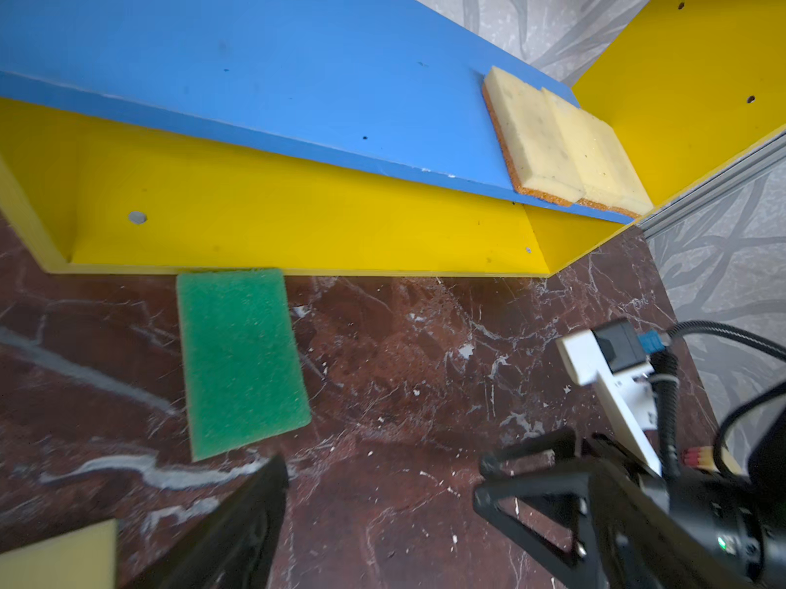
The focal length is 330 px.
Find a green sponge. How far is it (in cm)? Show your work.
Position in the image: (246, 391)
Edges: (236, 271), (251, 442)
Size in pixels = √((251 − 236)² + (442 − 271)²) = 172 px
Real size ≈ 11.5 cm
Depth = focal length × real size ÷ size in pixels = 330 × 11.5 ÷ 172 = 22.1 cm
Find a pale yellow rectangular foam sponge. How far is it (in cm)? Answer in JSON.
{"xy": [72, 561], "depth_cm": 15.7}
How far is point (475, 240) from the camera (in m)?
0.428
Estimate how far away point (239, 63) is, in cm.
17.2
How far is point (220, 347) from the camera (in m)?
0.225
